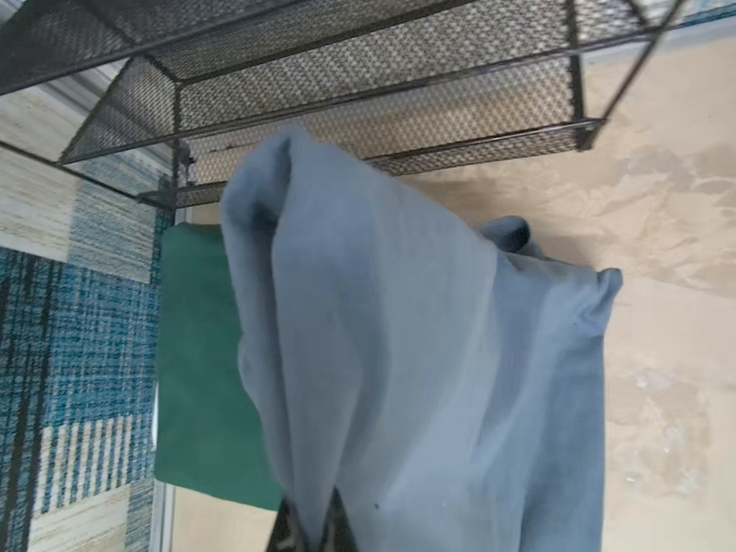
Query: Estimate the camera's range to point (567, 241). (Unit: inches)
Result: about 13 inches
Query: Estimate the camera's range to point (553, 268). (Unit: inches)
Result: about 12 inches
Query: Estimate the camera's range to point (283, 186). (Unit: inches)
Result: about 4 inches
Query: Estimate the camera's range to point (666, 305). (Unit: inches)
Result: about 12 inches
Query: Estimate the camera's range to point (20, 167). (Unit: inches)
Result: about 12 inches
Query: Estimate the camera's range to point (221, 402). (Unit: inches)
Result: about 13 inches
